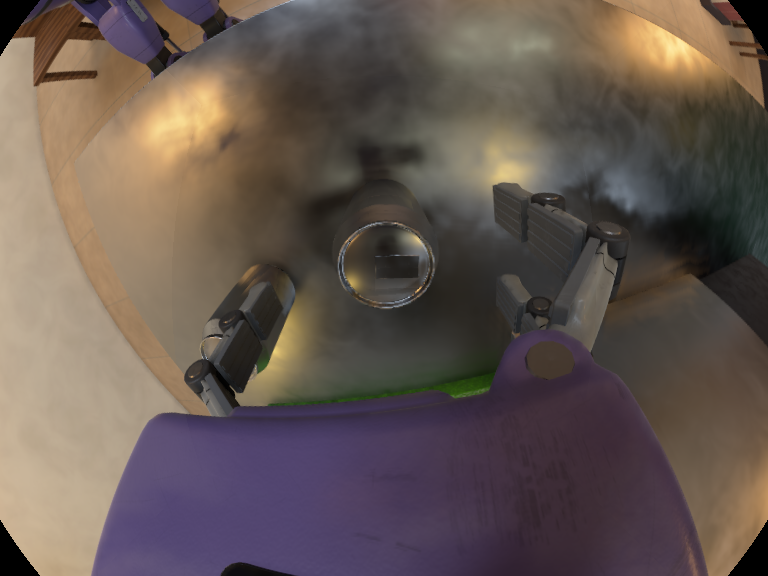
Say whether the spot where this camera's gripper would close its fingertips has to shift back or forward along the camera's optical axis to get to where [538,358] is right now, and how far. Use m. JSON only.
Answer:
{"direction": "back", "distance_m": 0.113}

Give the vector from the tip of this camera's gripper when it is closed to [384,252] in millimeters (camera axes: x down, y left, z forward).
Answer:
(-10, -1, -4)

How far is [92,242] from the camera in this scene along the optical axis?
1130 mm

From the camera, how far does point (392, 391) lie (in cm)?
39.0

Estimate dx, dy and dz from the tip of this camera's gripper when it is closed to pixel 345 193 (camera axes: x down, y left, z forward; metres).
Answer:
(-0.079, 0.034, 0.091)

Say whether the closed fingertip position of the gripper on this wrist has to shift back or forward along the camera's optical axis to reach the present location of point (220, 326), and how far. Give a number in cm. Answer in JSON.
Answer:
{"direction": "back", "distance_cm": 3.1}

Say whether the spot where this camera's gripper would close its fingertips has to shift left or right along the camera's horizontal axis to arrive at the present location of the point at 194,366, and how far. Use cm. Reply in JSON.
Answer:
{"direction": "left", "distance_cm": 7.9}

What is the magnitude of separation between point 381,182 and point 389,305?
10.4cm

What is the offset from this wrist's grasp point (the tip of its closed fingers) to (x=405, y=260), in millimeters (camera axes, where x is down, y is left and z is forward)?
(-6, -13, -2)

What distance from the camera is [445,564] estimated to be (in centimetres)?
1.5

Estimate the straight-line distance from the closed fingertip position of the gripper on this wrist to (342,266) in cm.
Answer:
2.2

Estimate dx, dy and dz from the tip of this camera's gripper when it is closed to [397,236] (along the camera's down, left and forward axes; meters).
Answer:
(-0.018, -0.008, -0.009)

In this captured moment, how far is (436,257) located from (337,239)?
0.057 metres

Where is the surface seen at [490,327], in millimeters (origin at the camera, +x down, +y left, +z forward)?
(51, -137, 326)

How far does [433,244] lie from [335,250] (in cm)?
5.5

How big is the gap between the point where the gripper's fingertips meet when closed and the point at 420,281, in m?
0.023

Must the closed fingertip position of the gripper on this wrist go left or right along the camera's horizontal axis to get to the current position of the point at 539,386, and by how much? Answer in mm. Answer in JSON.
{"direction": "right", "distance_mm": 21}

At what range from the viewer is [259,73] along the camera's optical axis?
17.1cm

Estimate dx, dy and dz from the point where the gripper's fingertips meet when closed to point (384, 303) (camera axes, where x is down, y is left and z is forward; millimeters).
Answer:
(18, -1, 14)

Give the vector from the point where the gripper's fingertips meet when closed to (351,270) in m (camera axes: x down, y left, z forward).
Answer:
(-0.001, 0.017, 0.002)
